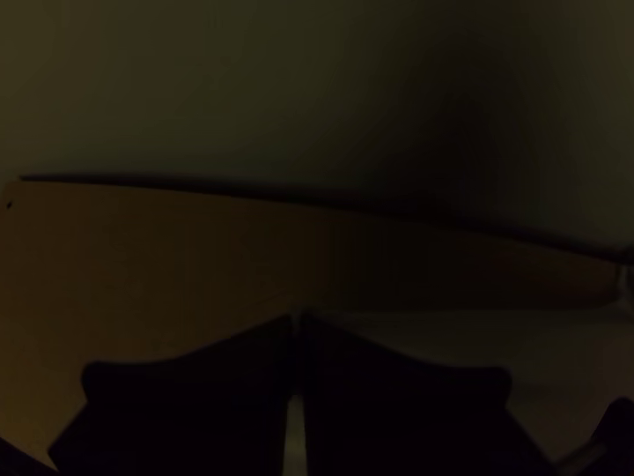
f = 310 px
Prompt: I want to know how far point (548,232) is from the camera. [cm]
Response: 26.4 cm

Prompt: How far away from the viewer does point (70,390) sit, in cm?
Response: 12.9 cm

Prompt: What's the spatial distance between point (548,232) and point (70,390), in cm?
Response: 44.7 cm

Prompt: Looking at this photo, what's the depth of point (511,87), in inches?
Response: 5.6 in

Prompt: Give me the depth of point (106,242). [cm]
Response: 17.7 cm

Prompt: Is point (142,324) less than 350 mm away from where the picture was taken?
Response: yes

